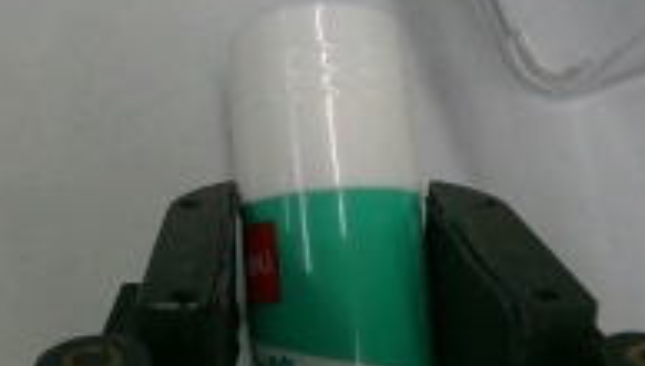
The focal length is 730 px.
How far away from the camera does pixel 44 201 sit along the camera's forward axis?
0.374 ft

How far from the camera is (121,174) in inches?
4.56

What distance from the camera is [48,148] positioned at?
116mm

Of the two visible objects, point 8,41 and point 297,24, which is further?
point 8,41

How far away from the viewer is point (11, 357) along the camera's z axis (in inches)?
4.27

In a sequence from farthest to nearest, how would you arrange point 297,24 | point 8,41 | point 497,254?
1. point 8,41
2. point 297,24
3. point 497,254

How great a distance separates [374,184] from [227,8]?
0.05 m

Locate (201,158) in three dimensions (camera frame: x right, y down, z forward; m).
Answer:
(-0.020, -0.004, 0.117)

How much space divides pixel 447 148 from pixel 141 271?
0.05 metres

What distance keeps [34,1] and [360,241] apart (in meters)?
0.08

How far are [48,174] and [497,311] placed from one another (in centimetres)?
7.7

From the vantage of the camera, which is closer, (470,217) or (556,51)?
(470,217)

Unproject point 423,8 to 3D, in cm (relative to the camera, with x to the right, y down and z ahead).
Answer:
(1.7, -3.0, 12.5)

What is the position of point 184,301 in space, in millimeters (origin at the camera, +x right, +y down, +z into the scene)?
(-13, 11, 68)

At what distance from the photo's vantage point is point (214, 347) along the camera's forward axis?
0.07m

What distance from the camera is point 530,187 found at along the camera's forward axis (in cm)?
12.0

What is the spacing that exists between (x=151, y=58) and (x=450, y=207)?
0.199ft

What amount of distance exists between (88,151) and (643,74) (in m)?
0.09

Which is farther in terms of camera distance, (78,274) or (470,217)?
(78,274)

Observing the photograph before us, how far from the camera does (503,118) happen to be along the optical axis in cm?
12.2

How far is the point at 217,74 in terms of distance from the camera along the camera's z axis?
0.12 m

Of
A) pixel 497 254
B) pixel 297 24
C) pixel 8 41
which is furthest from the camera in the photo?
pixel 8 41

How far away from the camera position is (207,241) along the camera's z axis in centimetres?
7.7
